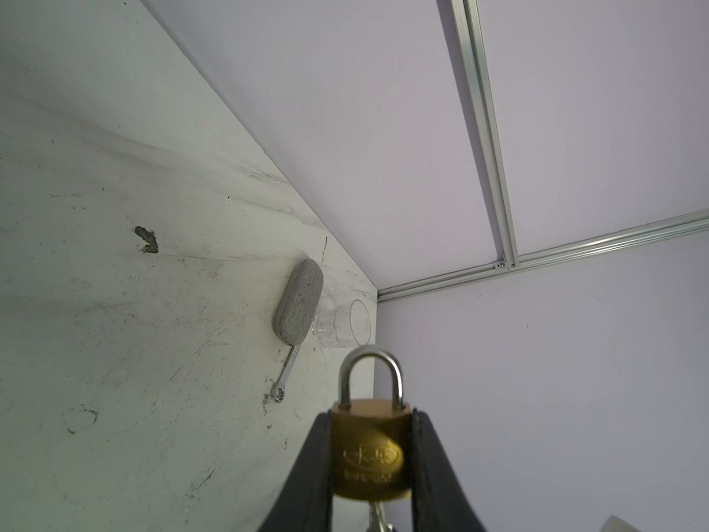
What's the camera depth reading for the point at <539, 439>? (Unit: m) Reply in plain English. Depth: 0.594 m.
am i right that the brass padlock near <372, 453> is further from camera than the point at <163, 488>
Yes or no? no
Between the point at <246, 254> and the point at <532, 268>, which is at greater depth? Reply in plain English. The point at <532, 268>.
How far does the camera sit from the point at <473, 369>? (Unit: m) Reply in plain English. Maybe 0.721 m.
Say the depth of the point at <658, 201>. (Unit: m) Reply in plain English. Around 0.597 m.
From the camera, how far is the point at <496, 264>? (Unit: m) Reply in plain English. The camera is 0.791 m from the point at <496, 264>.
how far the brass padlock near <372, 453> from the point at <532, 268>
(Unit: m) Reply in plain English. 0.826 m
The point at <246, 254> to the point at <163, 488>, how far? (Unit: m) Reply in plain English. They're about 0.278 m apart.
